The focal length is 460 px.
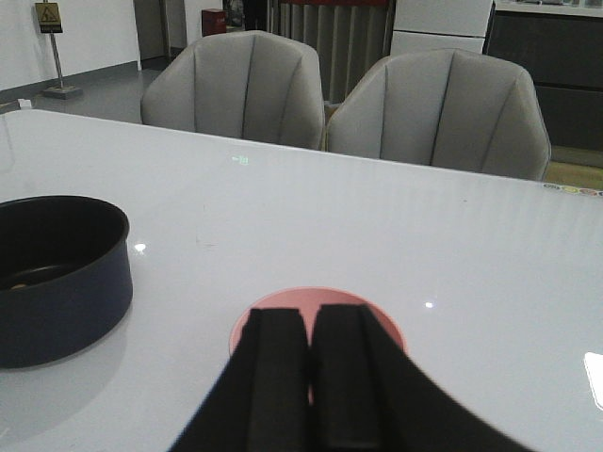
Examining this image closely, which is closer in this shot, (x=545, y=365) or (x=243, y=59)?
(x=545, y=365)

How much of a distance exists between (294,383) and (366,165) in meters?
0.79

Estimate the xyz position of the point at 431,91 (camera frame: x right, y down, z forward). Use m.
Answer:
(0.302, -0.299, 1.113)

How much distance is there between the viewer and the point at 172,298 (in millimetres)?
491

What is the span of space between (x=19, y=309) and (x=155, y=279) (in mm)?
164

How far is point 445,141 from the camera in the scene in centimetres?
111.6

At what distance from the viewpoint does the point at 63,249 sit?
0.52m

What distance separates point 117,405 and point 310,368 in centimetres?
33.4

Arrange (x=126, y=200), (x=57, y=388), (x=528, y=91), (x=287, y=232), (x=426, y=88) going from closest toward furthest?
(x=57, y=388) < (x=287, y=232) < (x=126, y=200) < (x=528, y=91) < (x=426, y=88)

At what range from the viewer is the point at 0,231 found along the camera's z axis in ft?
1.56

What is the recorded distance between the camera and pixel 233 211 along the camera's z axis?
672mm

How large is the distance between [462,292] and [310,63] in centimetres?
80.3

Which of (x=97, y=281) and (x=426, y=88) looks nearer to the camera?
(x=97, y=281)

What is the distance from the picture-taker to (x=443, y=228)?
2.131 feet

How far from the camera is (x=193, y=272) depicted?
1.747ft

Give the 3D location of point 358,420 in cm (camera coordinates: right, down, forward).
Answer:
(0.9, 3.4, 7.7)

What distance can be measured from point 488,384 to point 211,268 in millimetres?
314

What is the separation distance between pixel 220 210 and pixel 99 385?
1.072ft

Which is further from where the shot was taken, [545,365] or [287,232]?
[287,232]

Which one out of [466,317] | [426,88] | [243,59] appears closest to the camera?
[466,317]

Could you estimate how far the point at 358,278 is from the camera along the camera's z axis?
1.760 feet

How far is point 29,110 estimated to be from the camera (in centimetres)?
108.8

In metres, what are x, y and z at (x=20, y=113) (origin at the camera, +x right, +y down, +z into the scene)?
(-0.649, -0.235, 1.061)
